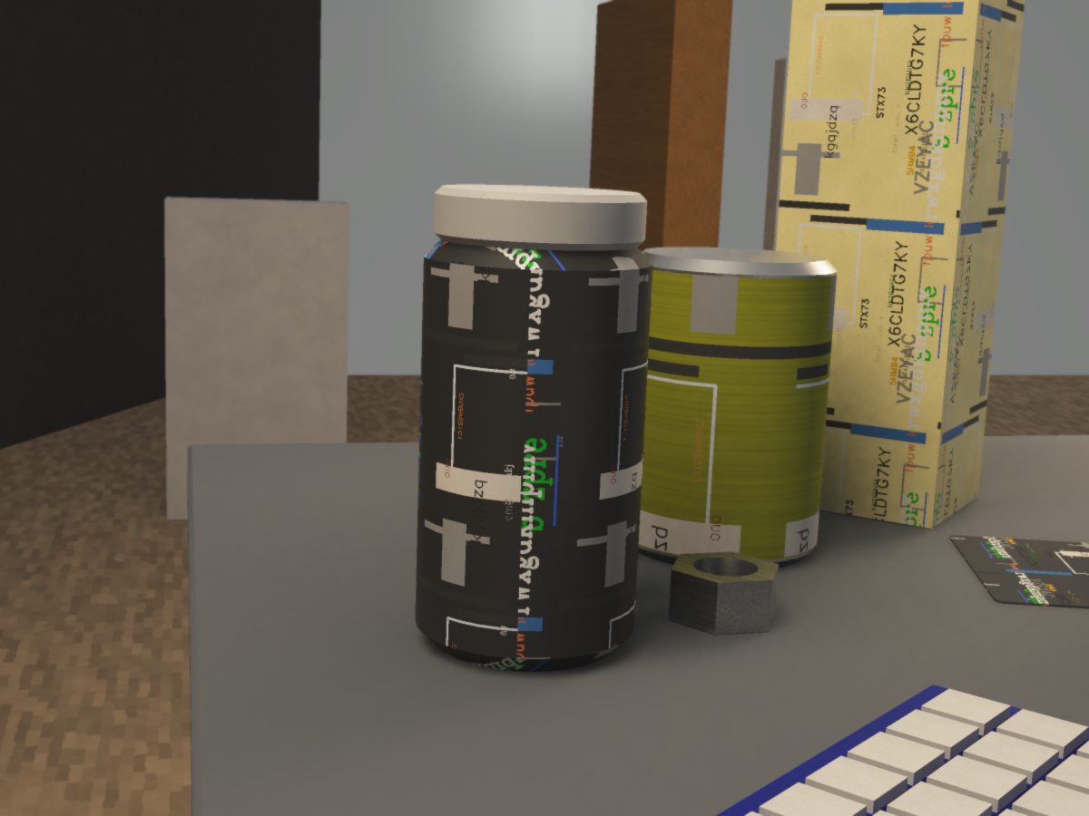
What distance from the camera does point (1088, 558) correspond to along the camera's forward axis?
0.560m

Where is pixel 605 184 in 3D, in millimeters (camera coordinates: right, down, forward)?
(164, -598, 3970)

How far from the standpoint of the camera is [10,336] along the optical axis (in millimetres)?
3596

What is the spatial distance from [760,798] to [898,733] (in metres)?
0.048

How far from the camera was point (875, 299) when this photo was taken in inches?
23.41

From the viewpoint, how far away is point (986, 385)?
0.643 meters

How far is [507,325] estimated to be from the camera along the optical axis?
1.306 feet

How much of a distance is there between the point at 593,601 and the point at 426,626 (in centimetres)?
5.0

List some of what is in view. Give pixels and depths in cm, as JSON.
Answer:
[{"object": "jar", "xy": [532, 424], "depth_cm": 40.2}, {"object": "nut", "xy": [722, 595], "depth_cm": 45.6}]

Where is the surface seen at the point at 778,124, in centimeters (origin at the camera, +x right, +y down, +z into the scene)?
(54.9, -66.6, 348.7)

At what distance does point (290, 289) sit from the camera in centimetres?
297.7

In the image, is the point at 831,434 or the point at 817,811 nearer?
the point at 817,811

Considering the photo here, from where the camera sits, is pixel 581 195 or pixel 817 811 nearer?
pixel 817 811

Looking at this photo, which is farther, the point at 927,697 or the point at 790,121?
the point at 790,121

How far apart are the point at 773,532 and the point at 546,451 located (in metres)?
0.148

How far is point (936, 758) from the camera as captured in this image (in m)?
0.331

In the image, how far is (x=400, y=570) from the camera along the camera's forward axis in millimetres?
513
